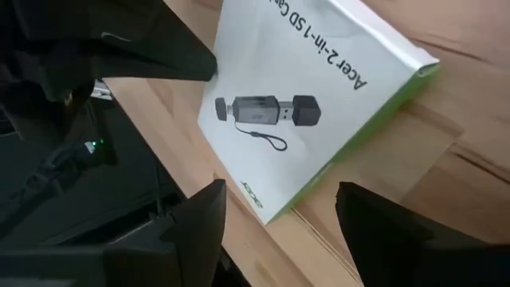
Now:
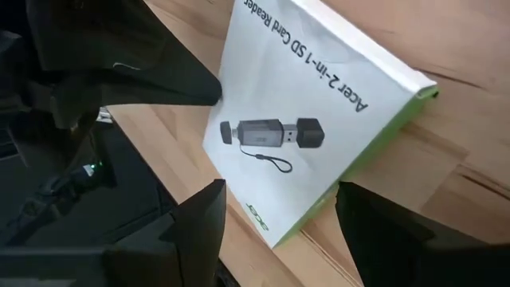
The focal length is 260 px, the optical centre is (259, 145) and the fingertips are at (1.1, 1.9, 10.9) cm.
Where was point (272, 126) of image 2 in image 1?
[268, 103]
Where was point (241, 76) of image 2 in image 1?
[237, 51]
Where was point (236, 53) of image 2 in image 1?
[232, 25]
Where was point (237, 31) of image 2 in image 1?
[234, 2]
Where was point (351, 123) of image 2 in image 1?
[349, 101]
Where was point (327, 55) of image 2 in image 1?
[327, 28]
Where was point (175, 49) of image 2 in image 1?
[168, 19]
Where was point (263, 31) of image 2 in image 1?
[260, 2]
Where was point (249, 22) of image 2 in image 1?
out of view
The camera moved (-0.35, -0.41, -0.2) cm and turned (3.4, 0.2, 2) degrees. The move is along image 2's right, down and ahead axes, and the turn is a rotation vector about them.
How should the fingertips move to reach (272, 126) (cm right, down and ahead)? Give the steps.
Same point in image 1: (268, 103)
Lens distortion: small
Corrected for the turn = (268, 103) rotated by (-3.4, -0.2, -2) degrees = (266, 118)
Parallax in y = 118 - 126 = -8 px, too small to triangulate
Depth by eye: about 12.1 cm
Right of the camera = (x - centre x) * depth / focal length = (272 - 259) * 12.1 / 260 = 0.6 cm
Down from the camera = (y - centre y) * depth / focal length = (126 - 145) * 12.1 / 260 = -0.9 cm
From the fingertips = (right, down, depth) - fingertips = (0.6, -0.9, 12.1) - (1.1, 1.9, 10.9) = (-0.5, -2.8, 1.2) cm
Would the fingertips close on that exact spot? no
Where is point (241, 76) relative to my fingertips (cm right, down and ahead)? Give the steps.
Same point in image 1: (237, 51)
Lens distortion: small
Corrected for the turn = (237, 51) rotated by (-3.4, -0.2, -2) degrees = (234, 69)
Parallax in x = 234 - 241 = -7 px, too small to triangulate
Depth by eye: about 12.9 cm
Right of the camera = (x - centre x) * depth / focal length = (241 - 259) * 12.9 / 260 = -0.9 cm
Down from the camera = (y - centre y) * depth / focal length = (76 - 145) * 12.9 / 260 = -3.4 cm
From the fingertips = (right, down, depth) - fingertips = (-0.9, -3.4, 12.9) - (1.1, 1.9, 10.9) = (-2.0, -5.3, 2.0) cm
Would the fingertips close on that exact spot? no
